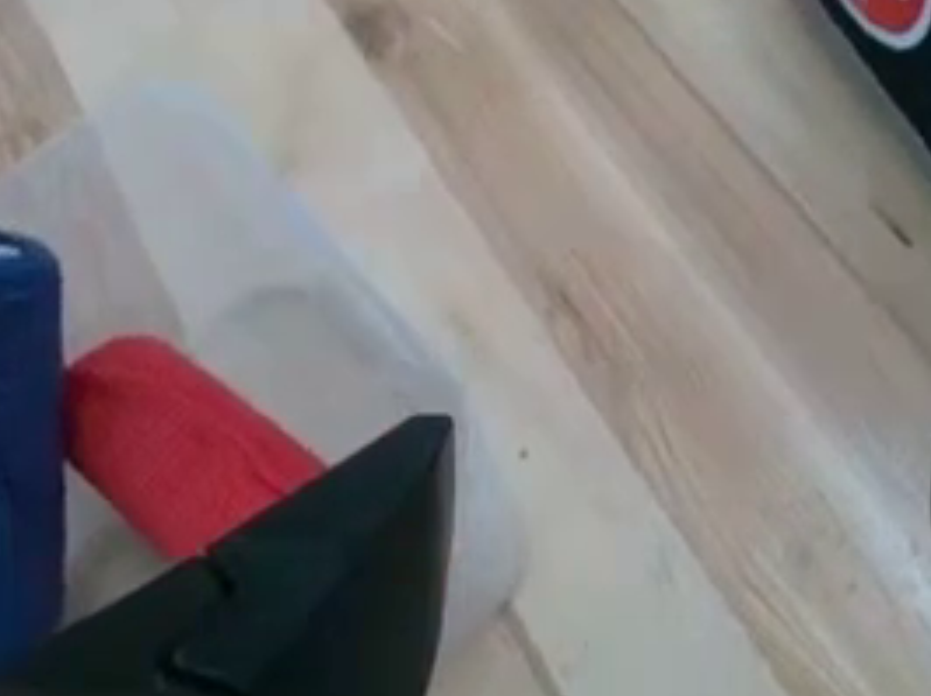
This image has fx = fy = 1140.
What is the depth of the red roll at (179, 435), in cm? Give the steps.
Actual size ≈ 3.7 cm
Opposite edges: (112, 503), (225, 389)
Size in pixels = √((225 − 112)² + (503 − 389)²) = 161 px
Distance from the camera = focal length × actual size ÷ size in pixels = 1140 × 3.7 ÷ 161 = 26.2 cm
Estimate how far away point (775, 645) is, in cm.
26.2
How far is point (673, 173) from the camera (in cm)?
32.5
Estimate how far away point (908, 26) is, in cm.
25.4
